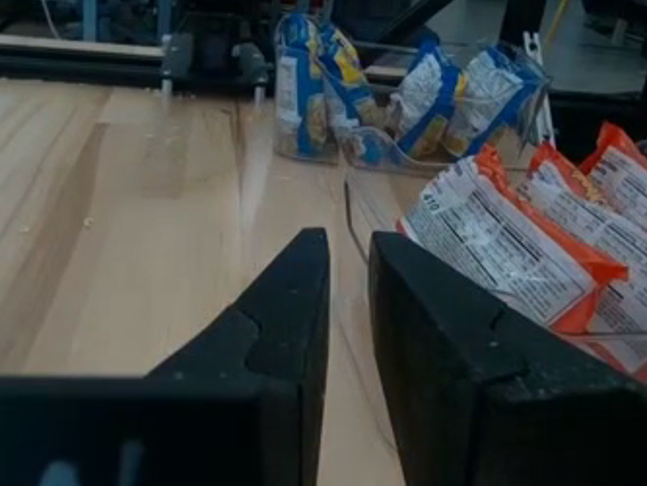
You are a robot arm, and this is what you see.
The left/right gap between the gripper fingers and the packet at pixel <473, 222> measures 7.8 cm right.
The forward offset of the packet at pixel <473, 222> from the gripper's fingertips along the approach axis is 19.7 cm.
